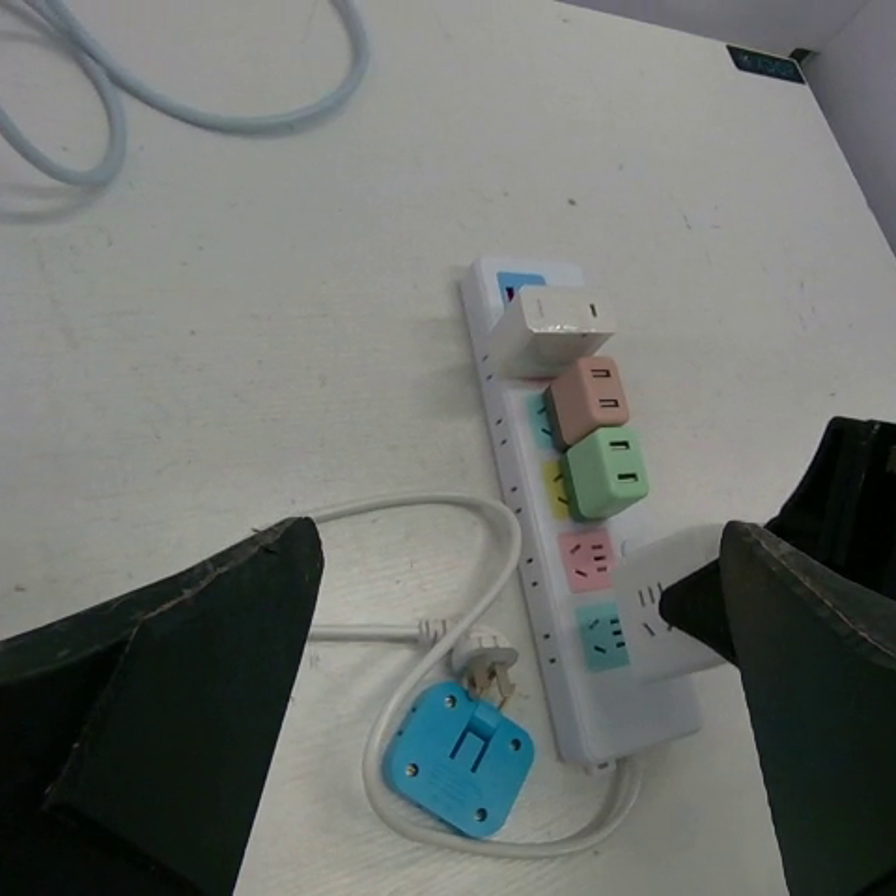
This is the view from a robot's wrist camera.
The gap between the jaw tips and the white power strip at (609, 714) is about 25.8 cm.
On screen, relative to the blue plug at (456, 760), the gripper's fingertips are higher.
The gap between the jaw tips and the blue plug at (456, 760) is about 23.9 cm.
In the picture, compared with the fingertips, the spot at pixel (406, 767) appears lower.
